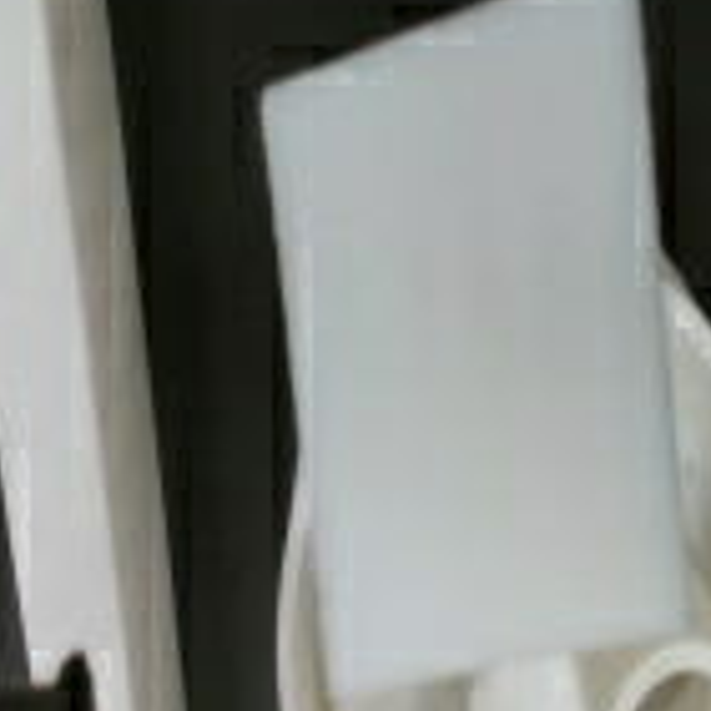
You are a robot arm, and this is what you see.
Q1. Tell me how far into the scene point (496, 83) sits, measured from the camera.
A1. 78 millimetres

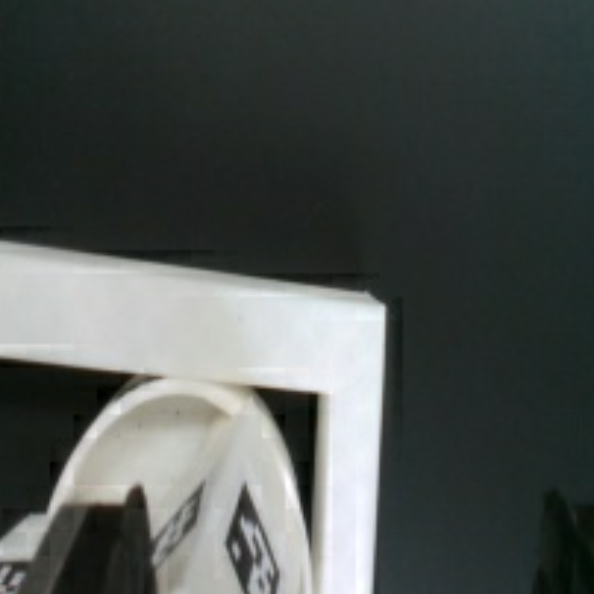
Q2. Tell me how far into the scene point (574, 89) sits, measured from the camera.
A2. 206 millimetres

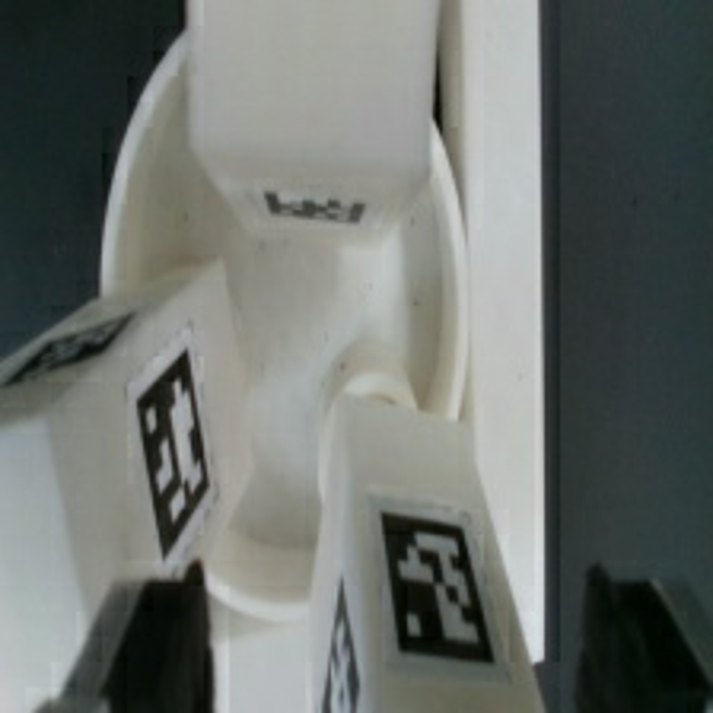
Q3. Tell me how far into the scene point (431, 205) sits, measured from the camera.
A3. 155 millimetres

